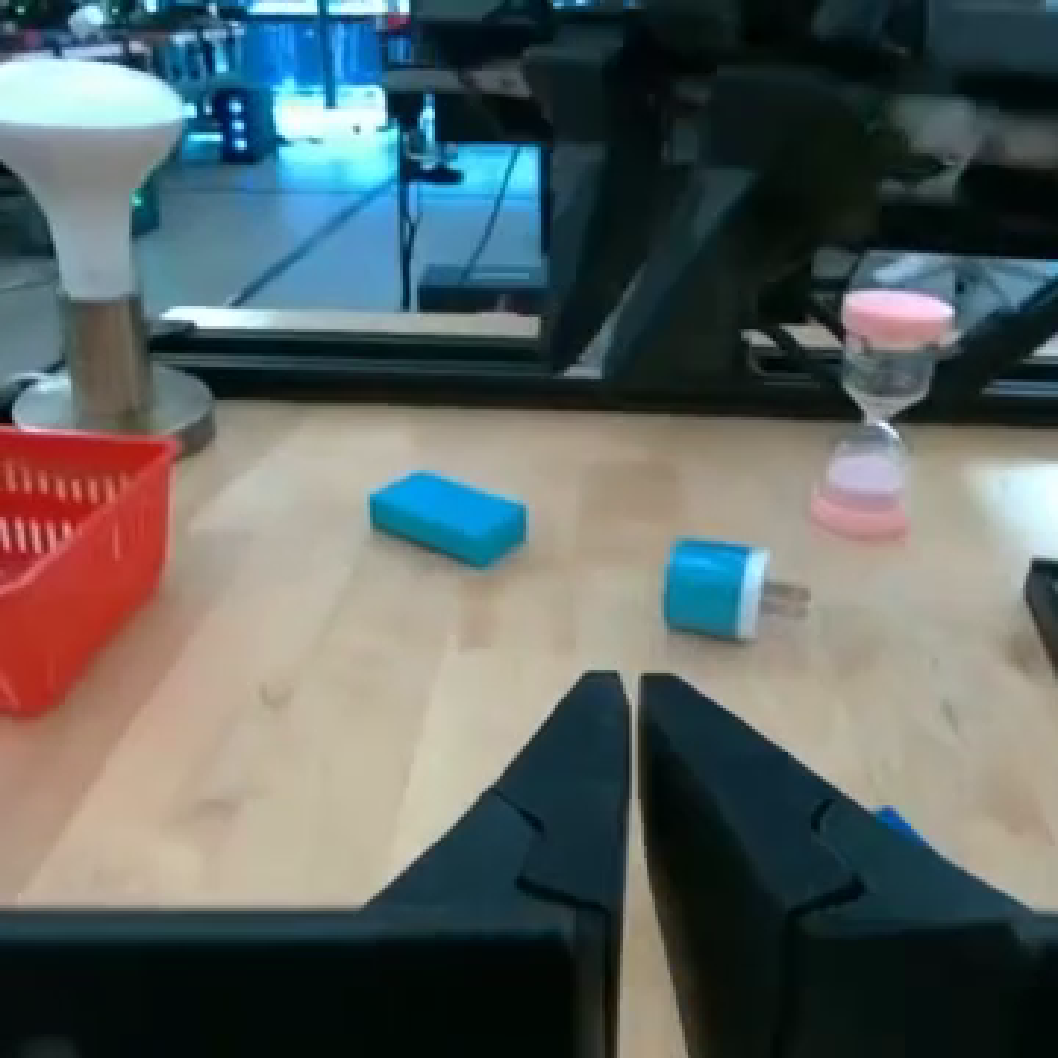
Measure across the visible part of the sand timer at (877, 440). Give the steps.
Physical span: about 10.3 cm
Edge pixels: (862, 535), (901, 291)
Span in pixels = sqrt((901 - 862)^2 + (535 - 291)^2) = 247 px
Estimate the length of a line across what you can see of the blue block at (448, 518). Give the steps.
Physical span: about 6.7 cm
Edge pixels: (376, 493), (520, 543)
Span in pixels = sqrt((520 - 376)^2 + (543 - 493)^2) = 152 px
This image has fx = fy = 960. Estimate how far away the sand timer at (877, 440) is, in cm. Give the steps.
Distance = focal length * physical span / span in pixels = 960 * 10.3 / 247 = 40.0 cm
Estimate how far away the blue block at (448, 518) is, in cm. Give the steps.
Distance = focal length * physical span / span in pixels = 960 * 6.7 / 152 = 42.3 cm
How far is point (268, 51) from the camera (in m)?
4.42
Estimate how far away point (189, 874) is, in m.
0.25
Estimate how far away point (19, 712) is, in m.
0.31
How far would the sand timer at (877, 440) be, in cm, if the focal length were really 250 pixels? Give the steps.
Distance = focal length * physical span / span in pixels = 250 * 10.3 / 247 = 10.4 cm
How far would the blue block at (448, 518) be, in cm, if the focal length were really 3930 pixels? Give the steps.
Distance = focal length * physical span / span in pixels = 3930 * 6.7 / 152 = 173.2 cm
